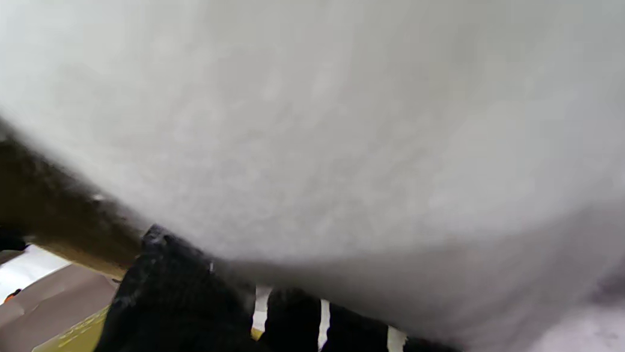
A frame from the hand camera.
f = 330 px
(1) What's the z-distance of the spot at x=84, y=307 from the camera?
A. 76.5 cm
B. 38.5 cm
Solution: A.
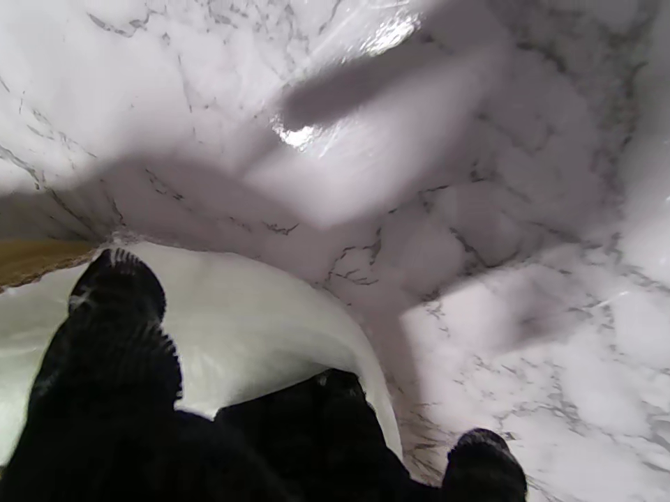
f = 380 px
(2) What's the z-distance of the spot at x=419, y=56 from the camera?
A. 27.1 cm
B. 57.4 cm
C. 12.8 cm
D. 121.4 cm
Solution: C.
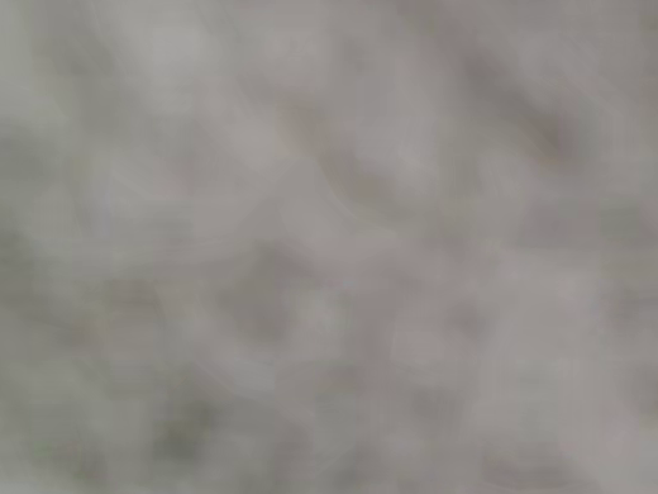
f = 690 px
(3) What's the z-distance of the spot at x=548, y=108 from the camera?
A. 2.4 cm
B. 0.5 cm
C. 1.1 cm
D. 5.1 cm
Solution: D.
